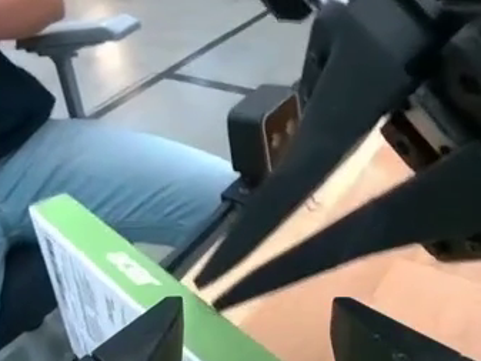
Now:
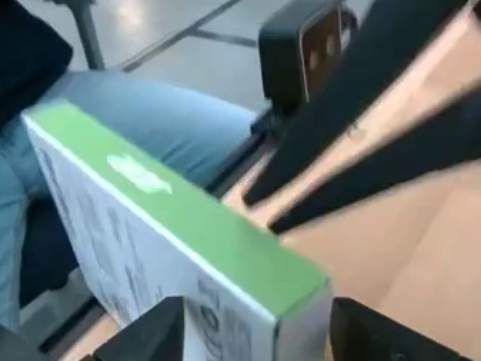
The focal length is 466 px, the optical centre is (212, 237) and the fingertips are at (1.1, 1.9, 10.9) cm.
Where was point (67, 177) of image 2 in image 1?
[67, 262]
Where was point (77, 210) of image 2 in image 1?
[73, 289]
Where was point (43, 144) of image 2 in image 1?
[46, 233]
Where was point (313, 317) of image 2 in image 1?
out of view
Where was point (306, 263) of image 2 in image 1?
[265, 355]
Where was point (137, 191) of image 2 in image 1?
[130, 284]
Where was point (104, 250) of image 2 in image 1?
[96, 325]
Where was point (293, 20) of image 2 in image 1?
[258, 107]
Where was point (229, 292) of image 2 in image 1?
out of view
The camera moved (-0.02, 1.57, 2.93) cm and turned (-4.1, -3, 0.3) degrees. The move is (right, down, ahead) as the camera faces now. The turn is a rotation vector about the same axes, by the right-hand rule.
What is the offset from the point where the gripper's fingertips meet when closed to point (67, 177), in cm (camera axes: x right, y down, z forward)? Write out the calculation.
Same point in image 1: (67, 262)
Lens distortion: small
Corrected for the turn = (67, 262) rotated by (4.1, 3, -0.3) degrees = (94, 229)
Disparity in y = 229 − 177 = 52 px
Pixels from centre = 229 − 237 = -8 px
Depth = (focal length × move down − pixels from centre × move ahead) / disparity = (466 × 1.57 − (-8) × 2.93) / 52 = (731.62 − (-23.44)) / 52 = 755.06 / 52 = 14.5 cm
Right of the camera = (x − centre x) × depth / focal length = (67 − 212) × 14.5 / 466 = -4.5 cm
Down from the camera = (y − centre y) × depth / focal length = (177 − 237) × 14.5 / 466 = -1.9 cm
Offset = (right, down, depth) − fingertips = (-4.5, -1.9, 14.5) − (1.1, 1.9, 10.9) = (-5.6, -3.8, 3.6) cm
If I closed now, would that point be between the fingertips? no
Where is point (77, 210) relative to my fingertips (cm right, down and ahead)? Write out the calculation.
Same point in image 1: (73, 289)
Lens distortion: small
Corrected for the turn = (73, 289) rotated by (4.1, 3, -0.3) degrees = (100, 256)
Disparity in y = 256 − 210 = 46 px
Pixels from centre = 256 − 237 = 19 px
Depth = (focal length × move down − pixels from centre × move ahead) / disparity = (466 × 1.57 − 19 × 2.93) / 46 = (731.62 − 55.67) / 46 = 675.95 / 46 = 14.7 cm
Right of the camera = (x − centre x) × depth / focal length = (77 − 212) × 14.7 / 466 = -4.3 cm
Down from the camera = (y − centre y) × depth / focal length = (210 − 237) × 14.7 / 466 = -0.9 cm
Offset = (right, down, depth) − fingertips = (-4.3, -0.9, 14.7) − (1.1, 1.9, 10.9) = (-5.4, -2.8, 3.8) cm
If I closed now, would that point be between the fingertips? no
